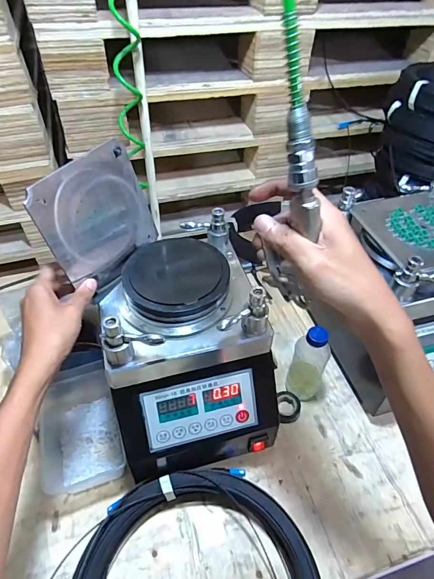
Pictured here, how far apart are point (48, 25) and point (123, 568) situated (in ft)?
2.920

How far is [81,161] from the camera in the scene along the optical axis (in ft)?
1.539

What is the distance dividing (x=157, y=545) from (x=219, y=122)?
35.67 inches

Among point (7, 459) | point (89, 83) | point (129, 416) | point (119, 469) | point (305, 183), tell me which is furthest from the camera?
point (89, 83)

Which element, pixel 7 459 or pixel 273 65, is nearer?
pixel 7 459

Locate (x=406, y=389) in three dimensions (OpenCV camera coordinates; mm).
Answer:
(152, 80, 300)

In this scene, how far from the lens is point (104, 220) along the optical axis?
0.512 meters

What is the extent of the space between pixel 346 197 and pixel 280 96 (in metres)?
0.418

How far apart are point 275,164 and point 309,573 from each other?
874 mm

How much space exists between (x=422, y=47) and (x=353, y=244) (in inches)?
36.86

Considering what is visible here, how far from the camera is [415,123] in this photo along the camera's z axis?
0.764 metres

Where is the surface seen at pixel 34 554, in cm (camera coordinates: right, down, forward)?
(-24.9, 36.4, 51.4)

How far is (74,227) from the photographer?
475mm

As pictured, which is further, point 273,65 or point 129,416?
point 273,65

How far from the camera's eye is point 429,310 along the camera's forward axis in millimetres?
842

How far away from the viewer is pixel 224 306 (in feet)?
1.688

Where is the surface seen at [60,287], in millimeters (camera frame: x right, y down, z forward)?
(-200, -3, 480)

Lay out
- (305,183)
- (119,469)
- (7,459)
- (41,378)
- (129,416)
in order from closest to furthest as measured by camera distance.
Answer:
(305,183) < (7,459) < (41,378) < (129,416) < (119,469)

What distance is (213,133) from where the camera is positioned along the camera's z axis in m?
0.935

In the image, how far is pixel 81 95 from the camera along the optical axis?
779 millimetres

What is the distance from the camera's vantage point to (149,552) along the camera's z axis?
51.9cm

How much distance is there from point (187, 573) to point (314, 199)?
1.678 ft
